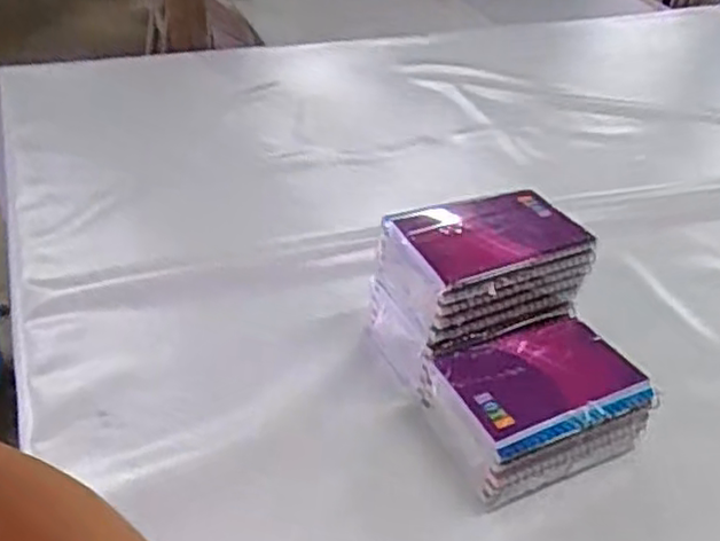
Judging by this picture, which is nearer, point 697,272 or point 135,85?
point 697,272

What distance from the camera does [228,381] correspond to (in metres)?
0.59

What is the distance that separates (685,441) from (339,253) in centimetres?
33.4

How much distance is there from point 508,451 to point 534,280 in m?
0.13

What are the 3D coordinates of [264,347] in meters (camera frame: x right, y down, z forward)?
(-0.079, 0.064, 0.627)

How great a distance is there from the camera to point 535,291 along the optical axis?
56.0 cm

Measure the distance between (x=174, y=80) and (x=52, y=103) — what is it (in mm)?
169

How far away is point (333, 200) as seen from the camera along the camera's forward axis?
2.725ft

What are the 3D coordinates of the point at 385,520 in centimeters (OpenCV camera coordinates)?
(1.7, 16.6, 50.7)

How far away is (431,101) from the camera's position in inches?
41.64

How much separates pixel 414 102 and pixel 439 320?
599 millimetres

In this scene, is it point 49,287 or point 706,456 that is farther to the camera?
point 49,287

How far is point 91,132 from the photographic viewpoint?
37.98 inches

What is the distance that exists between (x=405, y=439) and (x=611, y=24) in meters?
1.03

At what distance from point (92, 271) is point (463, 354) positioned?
0.35 m

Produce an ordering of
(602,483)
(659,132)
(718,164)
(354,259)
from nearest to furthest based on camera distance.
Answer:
(602,483)
(354,259)
(718,164)
(659,132)

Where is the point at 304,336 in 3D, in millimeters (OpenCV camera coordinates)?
(-46, 55, 638)

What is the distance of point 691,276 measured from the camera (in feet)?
2.41

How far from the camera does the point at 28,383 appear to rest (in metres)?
0.58

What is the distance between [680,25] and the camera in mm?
1323

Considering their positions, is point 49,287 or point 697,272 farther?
point 697,272

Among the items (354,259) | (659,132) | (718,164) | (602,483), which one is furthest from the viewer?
(659,132)

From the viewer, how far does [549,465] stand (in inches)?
19.88
